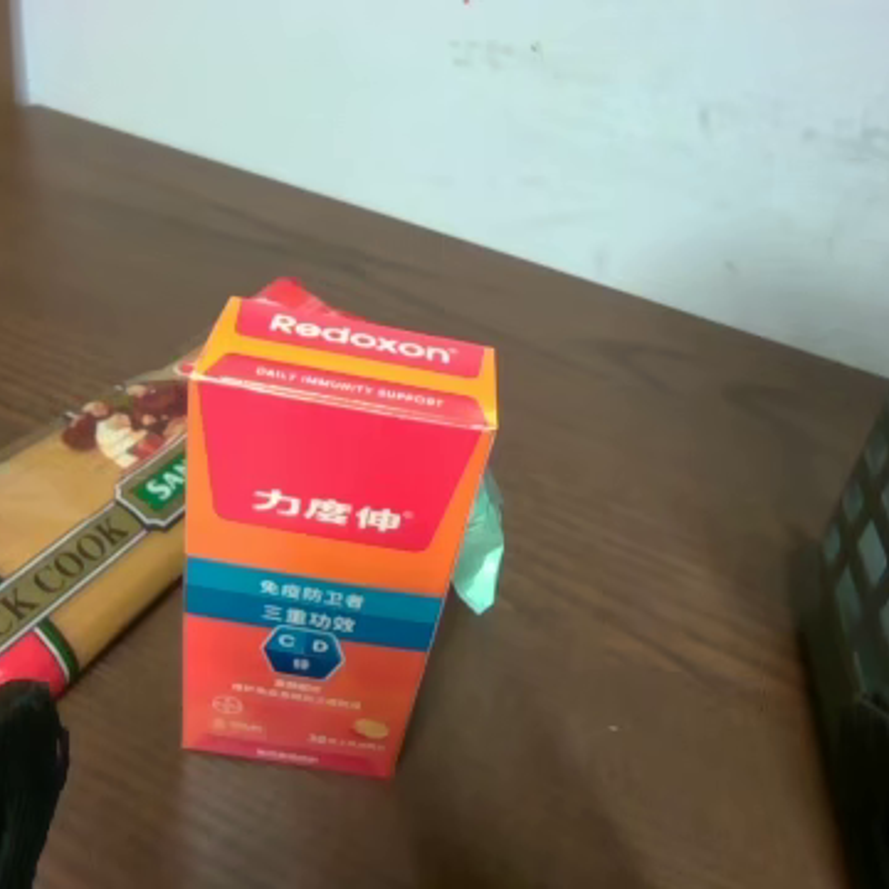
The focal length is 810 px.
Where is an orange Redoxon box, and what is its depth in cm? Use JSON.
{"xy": [342, 403], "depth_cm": 17.5}
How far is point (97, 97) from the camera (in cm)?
66.0
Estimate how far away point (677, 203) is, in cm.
57.2
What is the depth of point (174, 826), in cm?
23.7
